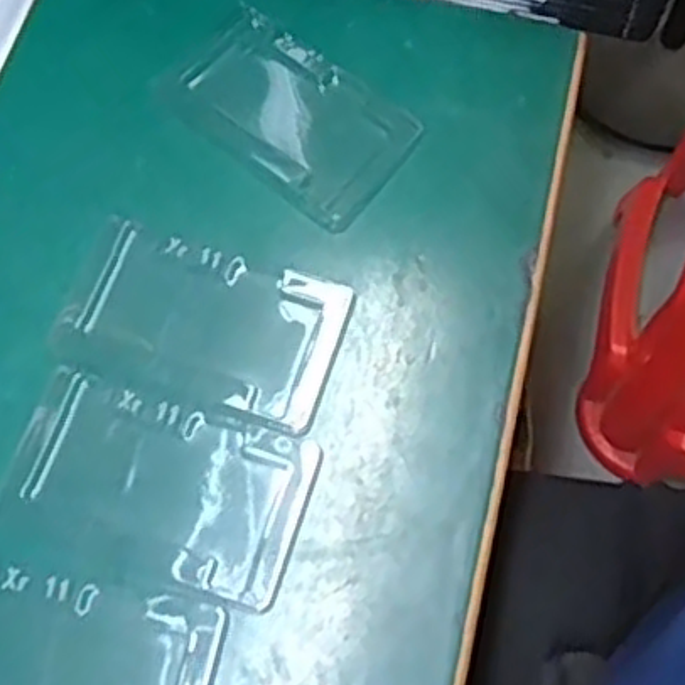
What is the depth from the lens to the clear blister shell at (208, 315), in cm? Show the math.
Opposite edges: (79, 281), (332, 364)
Real size across the line of sight ≈ 12.5 cm
Size in the image = √((332 − 79)² + (364 − 281)²) = 266 px
Focal length ≈ 1020 px
Depth = focal length × real size ÷ size in the image = 1020 × 12.5 ÷ 266 = 47.9 cm
